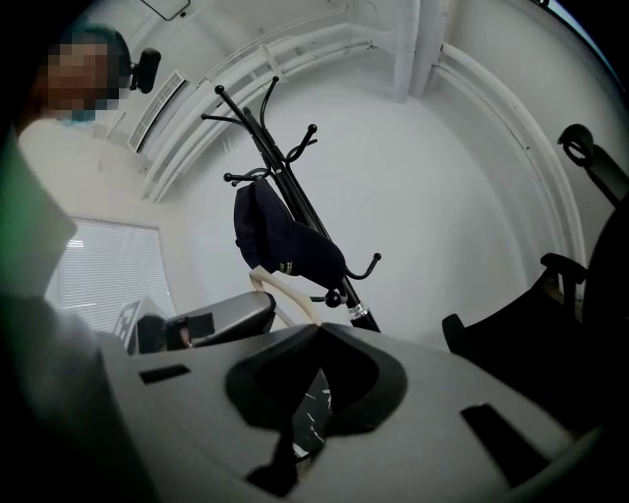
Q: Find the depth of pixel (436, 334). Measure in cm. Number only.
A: 70.5
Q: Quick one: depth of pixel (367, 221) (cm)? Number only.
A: 87.8
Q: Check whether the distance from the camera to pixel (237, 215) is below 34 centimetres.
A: yes
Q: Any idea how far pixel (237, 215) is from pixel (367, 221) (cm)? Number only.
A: 77.8
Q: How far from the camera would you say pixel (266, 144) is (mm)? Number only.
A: 334
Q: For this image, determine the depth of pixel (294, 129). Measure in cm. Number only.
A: 107.9
